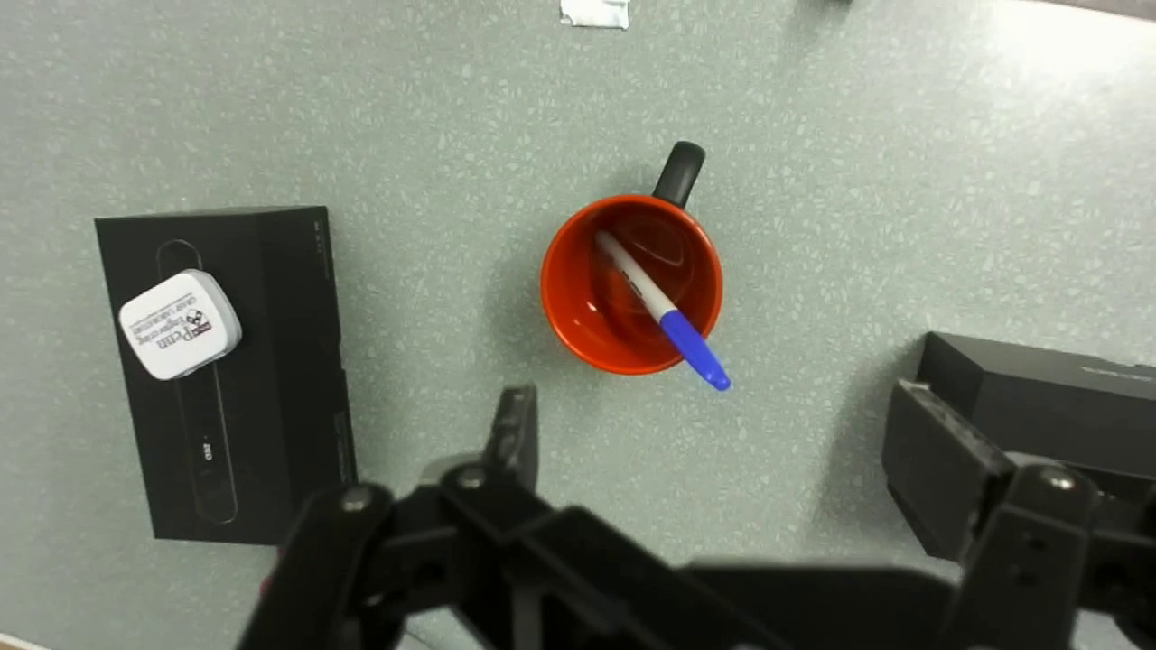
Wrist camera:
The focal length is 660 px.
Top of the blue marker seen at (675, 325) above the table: 4.5 inches.
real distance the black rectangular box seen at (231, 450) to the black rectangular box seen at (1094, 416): 17.6 inches.
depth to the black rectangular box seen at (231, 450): 15.3 inches.
